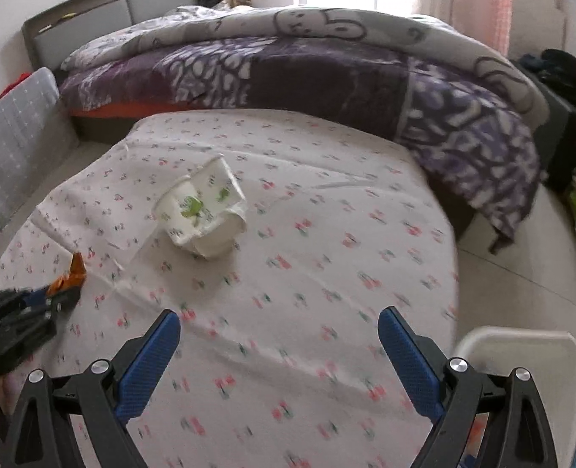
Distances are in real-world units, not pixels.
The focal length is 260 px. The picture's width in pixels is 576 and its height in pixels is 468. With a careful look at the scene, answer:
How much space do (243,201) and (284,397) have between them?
16.3 cm

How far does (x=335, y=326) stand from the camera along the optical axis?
0.19 metres

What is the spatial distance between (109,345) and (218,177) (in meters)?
0.19

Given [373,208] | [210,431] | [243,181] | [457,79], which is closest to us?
[210,431]

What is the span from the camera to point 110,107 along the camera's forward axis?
659 mm

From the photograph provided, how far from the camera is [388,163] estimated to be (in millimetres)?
299

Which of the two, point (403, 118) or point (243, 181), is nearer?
point (243, 181)

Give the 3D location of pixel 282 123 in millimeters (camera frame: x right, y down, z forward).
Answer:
(-7, -162, 358)

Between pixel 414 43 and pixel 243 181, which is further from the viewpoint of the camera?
pixel 414 43

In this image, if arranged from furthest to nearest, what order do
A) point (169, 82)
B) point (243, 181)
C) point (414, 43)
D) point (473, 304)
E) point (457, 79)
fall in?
1. point (169, 82)
2. point (473, 304)
3. point (414, 43)
4. point (457, 79)
5. point (243, 181)

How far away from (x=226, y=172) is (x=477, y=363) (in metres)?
0.30

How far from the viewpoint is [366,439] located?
132 millimetres

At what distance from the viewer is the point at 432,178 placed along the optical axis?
36.7cm

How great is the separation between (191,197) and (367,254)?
0.559ft

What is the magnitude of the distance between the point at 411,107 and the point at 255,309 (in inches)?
13.89

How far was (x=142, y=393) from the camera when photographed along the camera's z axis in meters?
0.07

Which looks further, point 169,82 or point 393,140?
point 169,82

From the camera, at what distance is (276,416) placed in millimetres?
147

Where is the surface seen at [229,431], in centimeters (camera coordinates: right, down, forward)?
(-4.0, 13.7, 14.0)

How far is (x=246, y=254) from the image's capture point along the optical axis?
0.750 ft

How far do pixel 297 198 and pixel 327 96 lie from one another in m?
0.23

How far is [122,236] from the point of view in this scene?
24.6 centimetres

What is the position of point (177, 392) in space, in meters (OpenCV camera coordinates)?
(-0.082, 0.118, 0.156)
